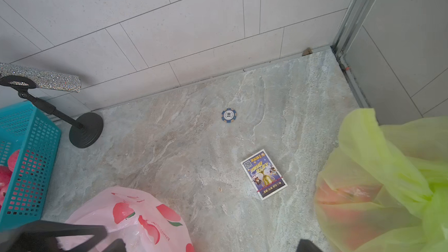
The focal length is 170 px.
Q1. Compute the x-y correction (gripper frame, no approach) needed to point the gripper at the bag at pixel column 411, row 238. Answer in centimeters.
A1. 19.7 to the right; 6.4 down

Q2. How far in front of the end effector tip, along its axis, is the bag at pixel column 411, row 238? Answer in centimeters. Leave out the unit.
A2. 5.5

